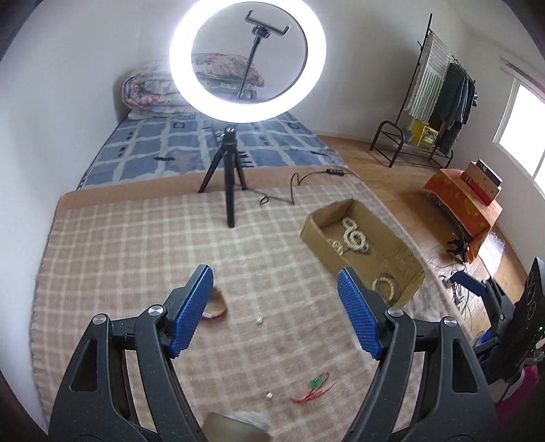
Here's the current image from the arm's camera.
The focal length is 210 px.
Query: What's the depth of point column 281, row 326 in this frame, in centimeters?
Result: 30.7 centimeters, roughly.
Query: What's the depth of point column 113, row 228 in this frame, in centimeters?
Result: 36.4 centimeters, roughly.
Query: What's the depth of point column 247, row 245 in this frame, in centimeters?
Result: 41.6 centimeters, roughly.
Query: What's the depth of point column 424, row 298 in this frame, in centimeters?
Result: 37.8 centimeters, roughly.
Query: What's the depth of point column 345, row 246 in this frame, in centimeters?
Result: 45.2 centimeters, roughly.
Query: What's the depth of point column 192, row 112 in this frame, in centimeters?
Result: 95.6 centimeters, roughly.
